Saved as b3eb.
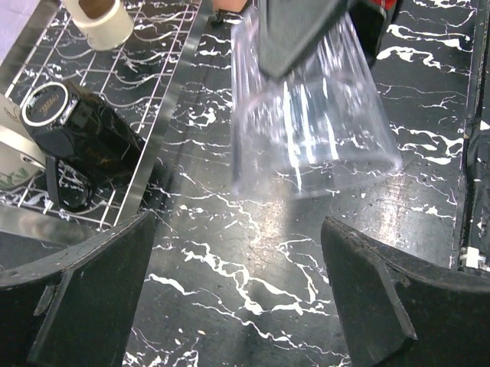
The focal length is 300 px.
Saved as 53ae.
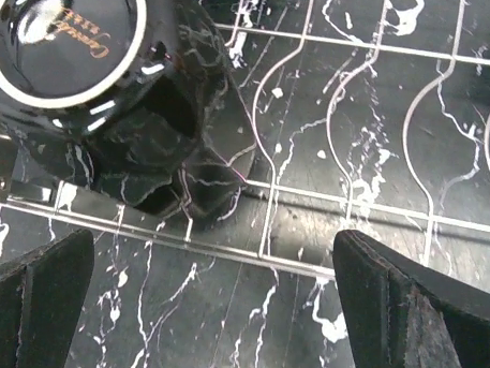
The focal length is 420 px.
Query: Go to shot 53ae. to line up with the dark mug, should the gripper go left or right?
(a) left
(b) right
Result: (a) left
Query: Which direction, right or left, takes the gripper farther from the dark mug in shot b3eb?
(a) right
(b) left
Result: (a) right
